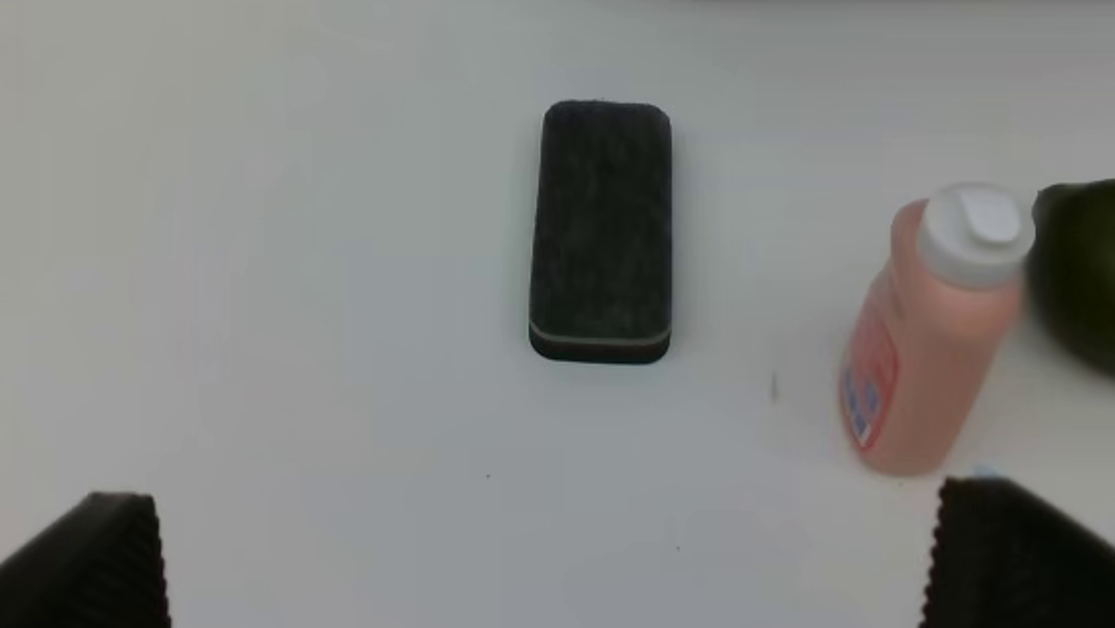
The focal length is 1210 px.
Compute the depth of the eraser in camera coordinates. Use a full sentence.
The distance from the camera to the eraser comes out to 44.0 cm.
How much jaw opening does the eraser require? Use a full sentence.
The width of the eraser is 4.9 cm.
